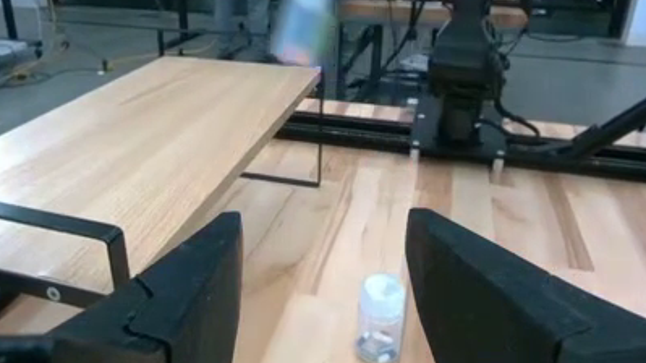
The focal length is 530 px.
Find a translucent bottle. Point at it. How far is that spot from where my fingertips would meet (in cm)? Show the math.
Where the fingertips would meet: pixel (324, 235), depth ~ 11.0 cm
Translucent bottle: pixel (381, 318), depth ~ 36.9 cm
Ahead = object depth - fingertip depth = 36.9 - 11.0 = 25.9 cm
Right of the fingertips ~ 6.4 cm
Down from the fingertips ~ 10.4 cm
Distance = sqrt(ahead**2 + right**2 + down**2) = sqrt(25.9**2 + 6.4**2 + 10.4**2) = 28.6 cm
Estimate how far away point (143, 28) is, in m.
4.768
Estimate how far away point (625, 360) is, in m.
0.048
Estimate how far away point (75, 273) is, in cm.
25.1
